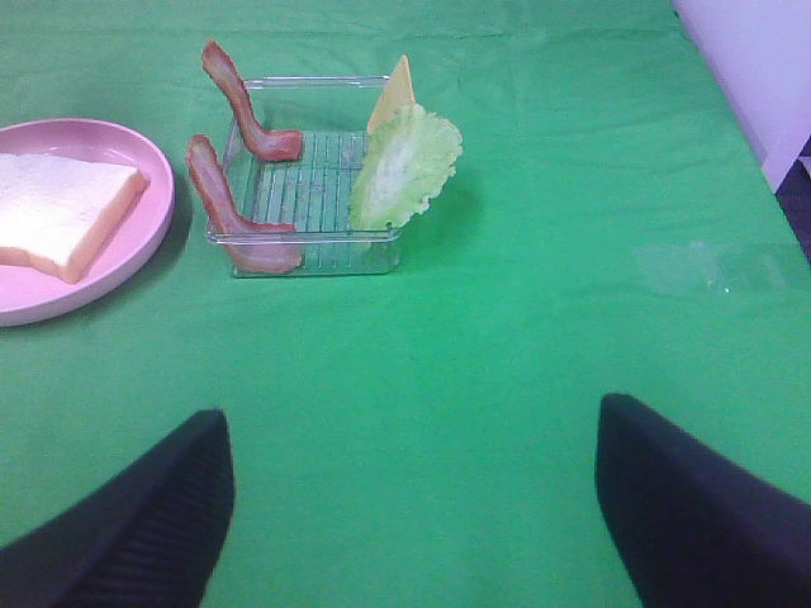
> Along the approach direction, how far is the bread seen at (63,205) past the fingertips? Roughly is fine.
0.35 m
> What's the remaining forward stroke to the plate seen at (32,297)? Roughly is fine.
0.30 m
> Does reaching the bread seen at (63,205) mean moving the hand left or right?
left
